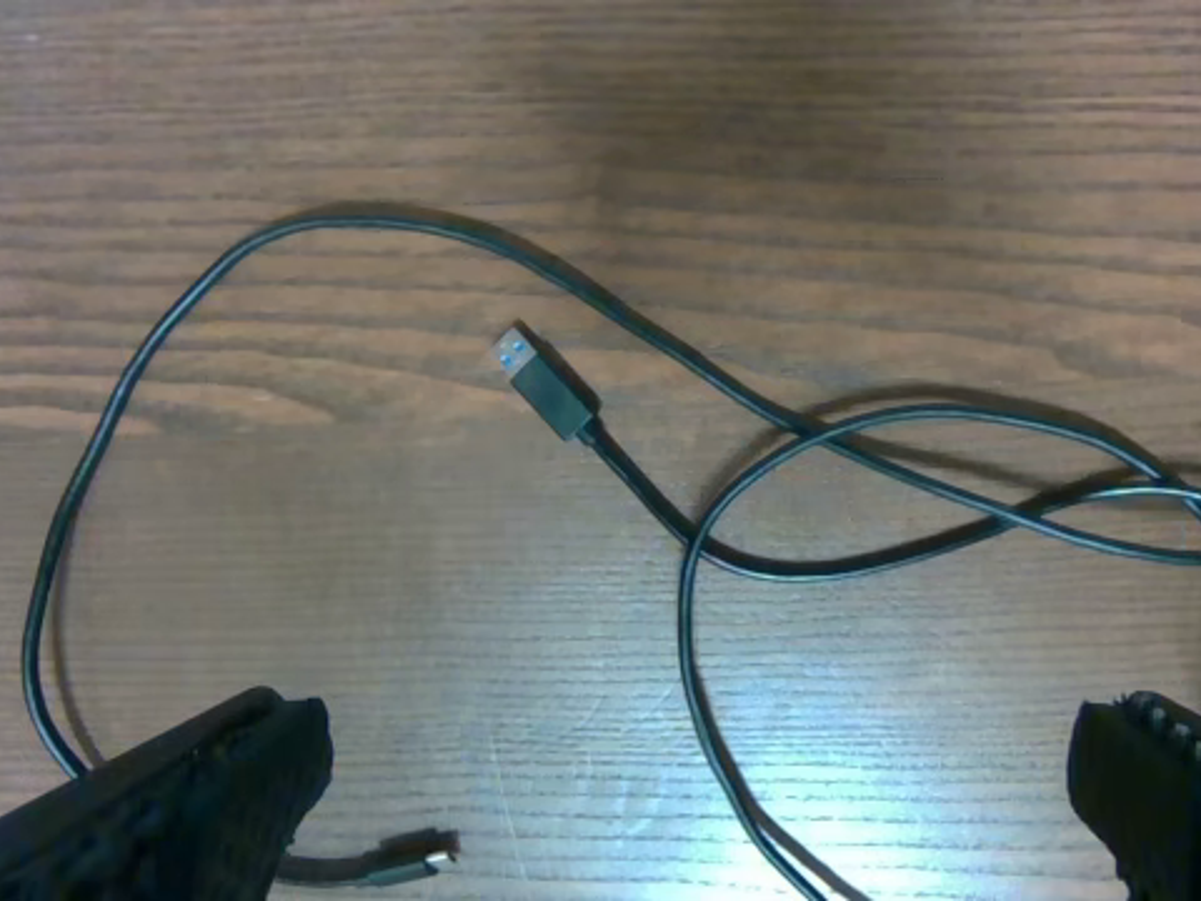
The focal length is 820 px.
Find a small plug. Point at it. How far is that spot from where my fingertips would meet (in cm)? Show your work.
Where the fingertips would meet: at (698, 739), depth ≈ 9.5 cm
Small plug: at (546, 384), depth ≈ 26.7 cm
Ahead = object depth − fingertip depth = 26.7 − 9.5 = 17.2 cm
Right of the fingertips ≈ -5.1 cm
Down from the fingertips ≈ -5.6 cm
Distance = √(ahead² + right² + down²) = √(17.2² + (-5.1)² + (-5.6)²) = 18.8 cm
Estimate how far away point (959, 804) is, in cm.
26.9
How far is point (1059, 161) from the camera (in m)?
0.266
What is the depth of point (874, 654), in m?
0.269
